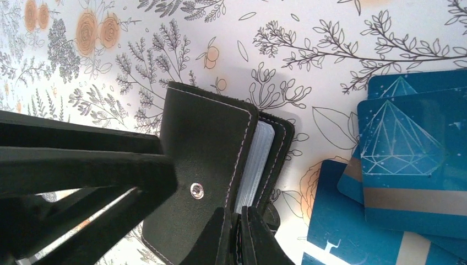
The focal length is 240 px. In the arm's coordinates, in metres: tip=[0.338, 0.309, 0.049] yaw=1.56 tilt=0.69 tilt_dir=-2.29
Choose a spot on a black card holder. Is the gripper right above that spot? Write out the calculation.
Black card holder: at (210, 121)
Where the gripper would land: (270, 200)
Offset right in the image ≈ -0.025 m
Offset up in the image ≈ 0.041 m
Image right, in the arm's axes = (cos(yaw), sin(yaw)) = (cos(1.56), sin(1.56)) = (0.011, 1.000)
Image up, in the arm's axes = (-sin(yaw), cos(yaw)) = (-1.000, 0.011)
Move = offset right · image right + offset up · image up = -0.025 · (0.011, 1.000) + 0.041 · (-1.000, 0.011) = (-0.041, -0.025) m
Goal = tip + move = (0.338, 0.309) + (-0.041, -0.025) = (0.297, 0.284) m
Length of the move = √((-0.041)² + (-0.025)²) = 0.048 m
Lined up (within 0.02 m)? 0.048 ≥ 0.02, so no
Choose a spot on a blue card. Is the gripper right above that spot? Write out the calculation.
Blue card: at (411, 125)
Where the gripper would land: (270, 200)
Offset right in the image ≈ 0.058 m
Offset up in the image ≈ 0.037 m
Image right, in the arm's axes = (cos(yaw), sin(yaw)) = (cos(1.56), sin(1.56)) = (0.011, 1.000)
Image up, in the arm's axes = (-sin(yaw), cos(yaw)) = (-1.000, 0.011)
Move = offset right · image right + offset up · image up = 0.058 · (0.011, 1.000) + 0.037 · (-1.000, 0.011) = (-0.036, 0.058) m
Goal = tip + move = (0.338, 0.309) + (-0.036, 0.058) = (0.302, 0.367) m
Length of the move = √((-0.036)² + 0.058²) = 0.068 m
Lined up (within 0.02 m)? 0.068 ≥ 0.02, so no
